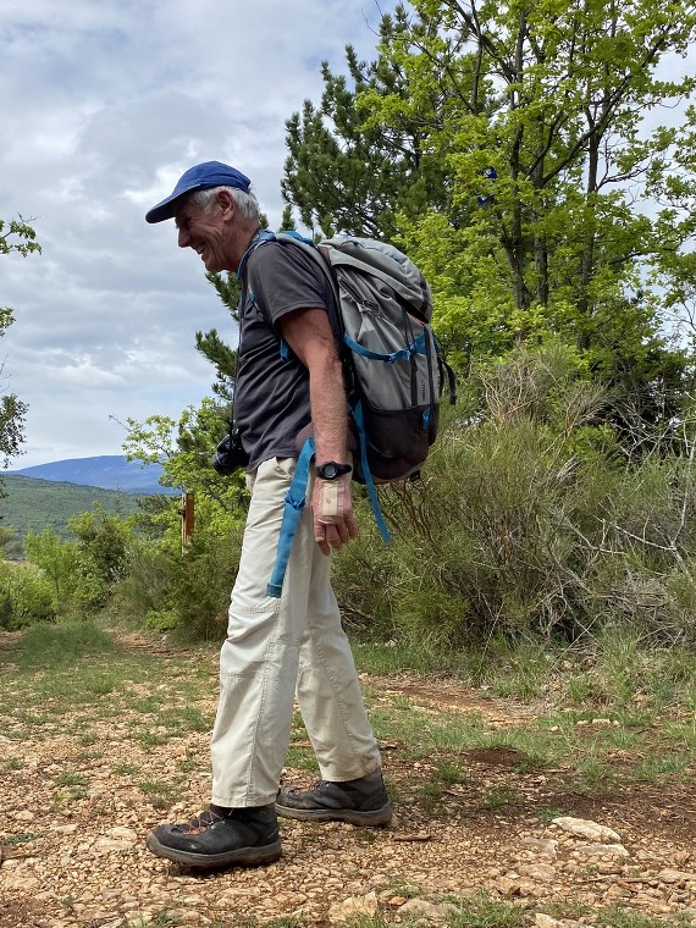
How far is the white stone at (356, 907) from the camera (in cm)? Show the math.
Edge pixels: (328, 914), (378, 902)
Physical size: about 13.6 cm
Size in pixels = sqrt((378 - 328)^2 + (914 - 902)^2) = 51 px
Focal length: about 870 px
Distance from the camera = focal length * physical size / size in pixels = 870 * 13.6 / 51 = 232.0 cm
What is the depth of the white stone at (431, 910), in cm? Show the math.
Edge pixels: (401, 905), (452, 913)
Physical size: about 13.4 cm
Size in pixels = sqrt((452 - 401)^2 + (913 - 905)^2) = 52 px
Distance from the camera = focal length * physical size / size in pixels = 870 * 13.4 / 52 = 224.2 cm
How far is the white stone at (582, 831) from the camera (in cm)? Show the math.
Edge pixels: (551, 821), (621, 841)
Physical size: about 23.9 cm
Size in pixels = sqrt((621 - 551)^2 + (841 - 821)^2) = 73 px
Distance from the camera = focal length * physical size / size in pixels = 870 * 23.9 / 73 = 284.8 cm
